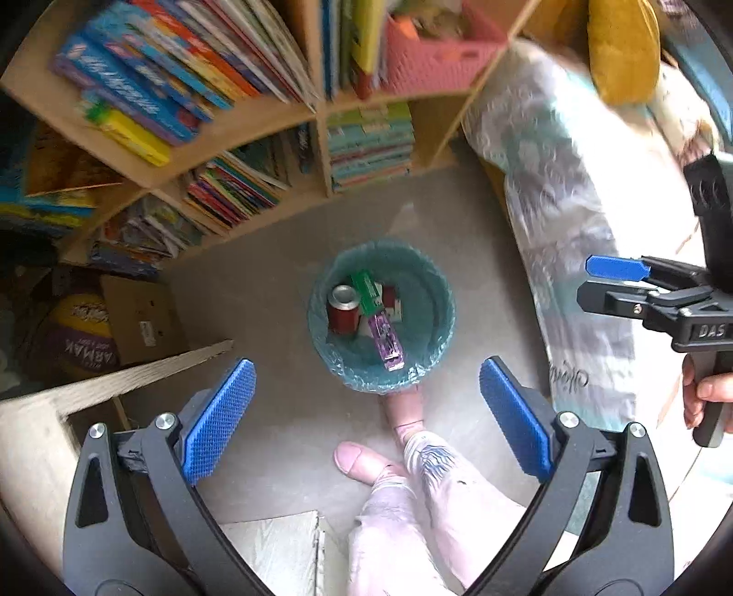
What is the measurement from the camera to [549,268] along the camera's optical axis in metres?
0.530

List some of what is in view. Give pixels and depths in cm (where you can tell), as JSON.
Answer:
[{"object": "teal liner", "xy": [434, 294], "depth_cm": 47.7}, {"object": "purple wrapper", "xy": [386, 339], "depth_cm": 50.7}, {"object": "green packet", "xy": [364, 291], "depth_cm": 53.1}, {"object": "red can", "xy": [344, 310], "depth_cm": 52.2}, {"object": "wooden bookshelf", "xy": [316, 151]}]

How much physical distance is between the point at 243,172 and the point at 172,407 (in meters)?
0.774

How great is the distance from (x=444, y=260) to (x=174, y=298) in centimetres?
79.0

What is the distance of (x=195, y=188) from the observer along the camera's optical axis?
452 mm

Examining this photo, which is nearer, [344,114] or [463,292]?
[344,114]

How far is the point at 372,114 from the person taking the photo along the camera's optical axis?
1.551 feet

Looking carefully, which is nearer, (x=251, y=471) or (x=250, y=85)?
(x=250, y=85)

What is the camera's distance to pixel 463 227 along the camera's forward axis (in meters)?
0.745

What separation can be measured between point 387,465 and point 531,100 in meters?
0.868

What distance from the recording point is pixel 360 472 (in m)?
0.616

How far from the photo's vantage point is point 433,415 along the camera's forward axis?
0.713 m

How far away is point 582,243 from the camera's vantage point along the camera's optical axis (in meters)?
0.414

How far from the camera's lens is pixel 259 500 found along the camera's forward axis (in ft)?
2.111

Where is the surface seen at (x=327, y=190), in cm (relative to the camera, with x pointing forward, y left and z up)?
(68.5, 10.0, 25.8)

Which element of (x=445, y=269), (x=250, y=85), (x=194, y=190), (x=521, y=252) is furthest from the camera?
(x=445, y=269)

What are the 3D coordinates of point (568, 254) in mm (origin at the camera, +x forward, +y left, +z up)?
(457, -403, 75)

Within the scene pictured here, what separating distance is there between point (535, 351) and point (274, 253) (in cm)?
82.1
